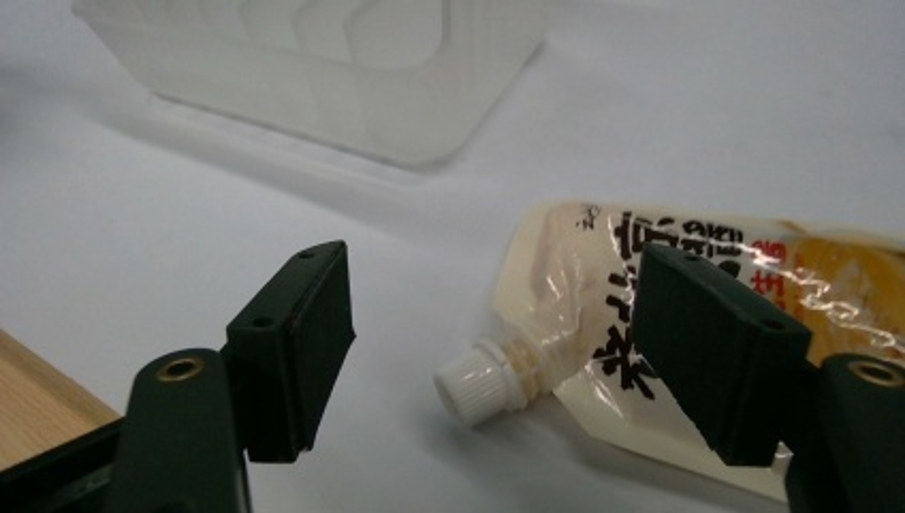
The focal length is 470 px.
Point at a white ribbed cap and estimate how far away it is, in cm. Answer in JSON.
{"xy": [477, 379], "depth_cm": 12.9}
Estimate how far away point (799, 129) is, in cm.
18.9
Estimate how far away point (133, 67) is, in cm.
25.1
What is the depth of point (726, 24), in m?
0.242
